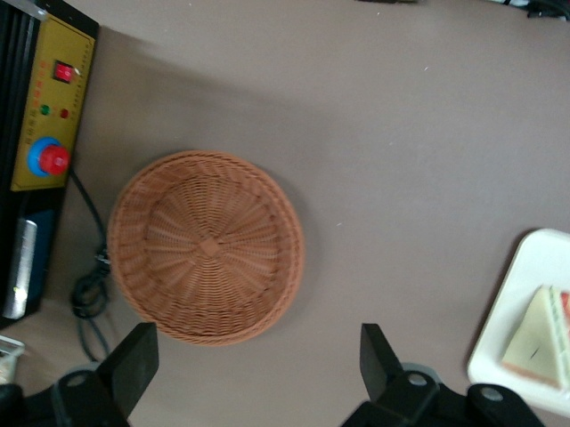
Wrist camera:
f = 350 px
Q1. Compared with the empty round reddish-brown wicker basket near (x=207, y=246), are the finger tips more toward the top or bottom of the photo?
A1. bottom

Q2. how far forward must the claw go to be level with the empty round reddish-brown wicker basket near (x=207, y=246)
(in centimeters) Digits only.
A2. 37.5

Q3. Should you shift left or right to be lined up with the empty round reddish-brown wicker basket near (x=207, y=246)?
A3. left

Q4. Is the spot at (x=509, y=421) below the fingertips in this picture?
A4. yes

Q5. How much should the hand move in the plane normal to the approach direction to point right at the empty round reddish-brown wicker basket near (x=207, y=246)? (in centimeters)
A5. left: 11.2, then down: 5.5

